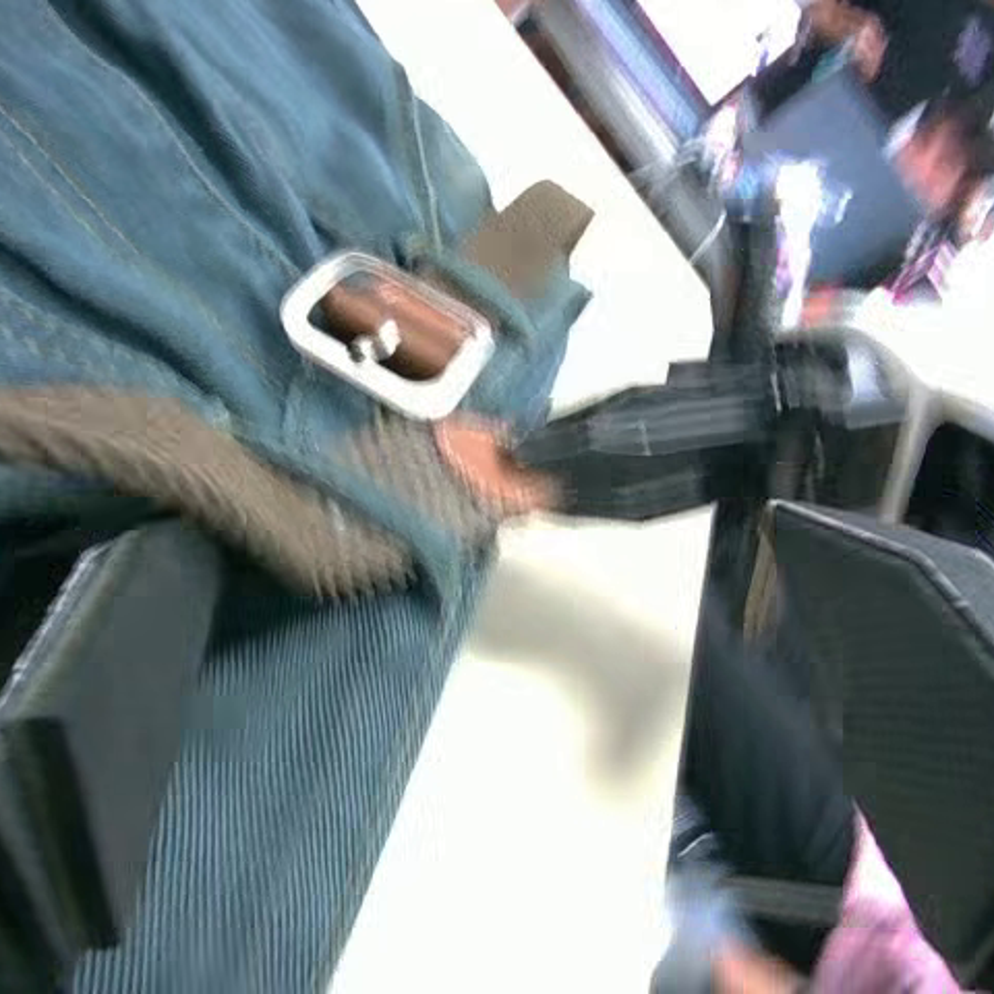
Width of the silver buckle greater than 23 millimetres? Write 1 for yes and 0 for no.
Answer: 1
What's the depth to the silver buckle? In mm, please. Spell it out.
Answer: one hundred seventy-two millimetres
